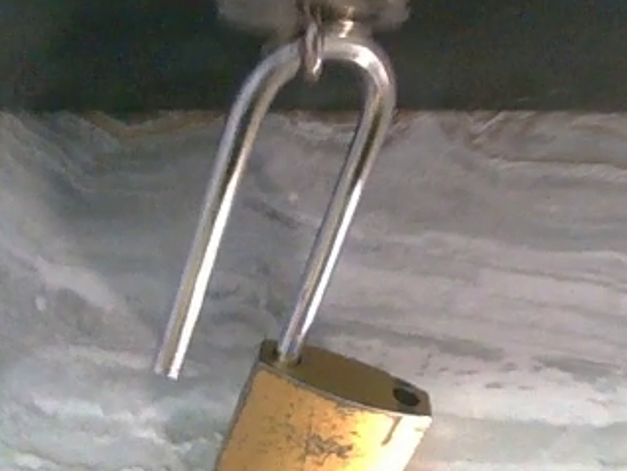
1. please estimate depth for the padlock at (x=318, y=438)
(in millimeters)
Looks like 123mm.
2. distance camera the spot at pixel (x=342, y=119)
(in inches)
Maybe 5.9in.
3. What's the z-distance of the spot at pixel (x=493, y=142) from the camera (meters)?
The depth is 0.145m.
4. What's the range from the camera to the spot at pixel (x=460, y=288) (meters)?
The depth is 0.143m.
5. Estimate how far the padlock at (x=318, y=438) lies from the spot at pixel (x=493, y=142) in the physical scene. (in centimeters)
The distance is about 6.4cm.
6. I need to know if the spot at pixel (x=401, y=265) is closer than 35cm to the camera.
yes
